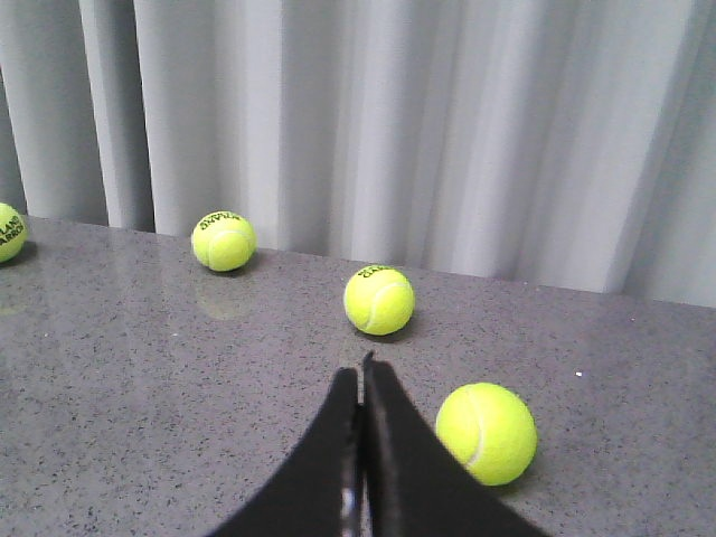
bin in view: No.
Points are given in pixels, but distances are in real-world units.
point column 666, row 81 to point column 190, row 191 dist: 53.9 cm.
